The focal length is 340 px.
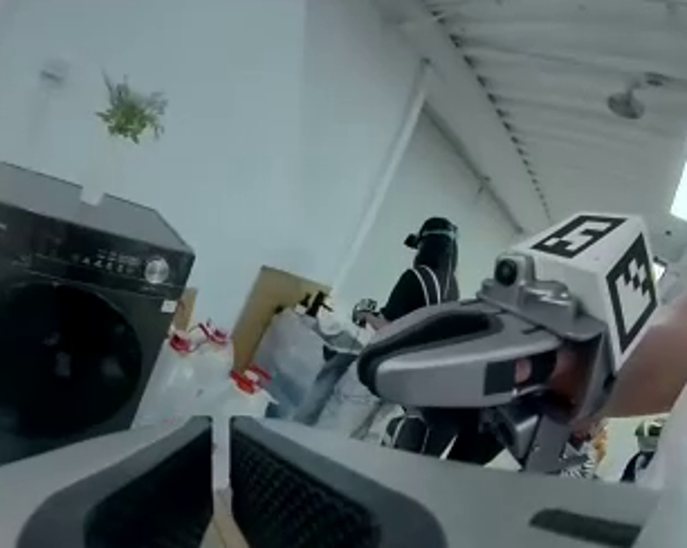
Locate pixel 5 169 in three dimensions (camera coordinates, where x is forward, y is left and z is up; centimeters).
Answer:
(60.8, 92.5, 30.4)

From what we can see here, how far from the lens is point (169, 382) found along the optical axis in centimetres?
93.9

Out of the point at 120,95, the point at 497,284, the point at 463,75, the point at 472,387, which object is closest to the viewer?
the point at 472,387

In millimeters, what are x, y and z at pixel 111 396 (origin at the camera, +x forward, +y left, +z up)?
(762, 623, -362)

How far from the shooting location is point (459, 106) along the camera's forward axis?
2.691 meters

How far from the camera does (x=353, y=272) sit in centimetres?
264.8

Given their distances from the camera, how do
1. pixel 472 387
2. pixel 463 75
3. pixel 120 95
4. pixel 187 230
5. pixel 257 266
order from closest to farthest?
pixel 472 387
pixel 120 95
pixel 187 230
pixel 257 266
pixel 463 75

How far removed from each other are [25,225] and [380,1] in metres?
2.154

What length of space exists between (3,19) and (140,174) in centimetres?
83.4

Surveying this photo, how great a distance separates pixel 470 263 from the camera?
4182mm

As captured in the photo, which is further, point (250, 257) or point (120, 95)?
point (250, 257)

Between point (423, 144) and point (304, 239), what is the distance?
4.680 feet

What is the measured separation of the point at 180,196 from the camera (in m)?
1.364

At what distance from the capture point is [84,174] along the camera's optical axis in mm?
1023

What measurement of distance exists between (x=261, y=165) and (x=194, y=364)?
40.86 inches

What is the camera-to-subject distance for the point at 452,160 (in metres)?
3.143

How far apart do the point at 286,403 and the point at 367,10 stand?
2.280 metres

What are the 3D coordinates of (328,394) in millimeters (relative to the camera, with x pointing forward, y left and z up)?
(1855, 60, -663)

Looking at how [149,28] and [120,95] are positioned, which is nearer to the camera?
[120,95]

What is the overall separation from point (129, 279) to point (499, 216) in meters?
4.500

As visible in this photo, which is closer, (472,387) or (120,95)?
(472,387)

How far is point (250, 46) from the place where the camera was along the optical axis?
1.326 m

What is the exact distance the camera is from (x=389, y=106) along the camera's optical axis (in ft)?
6.900
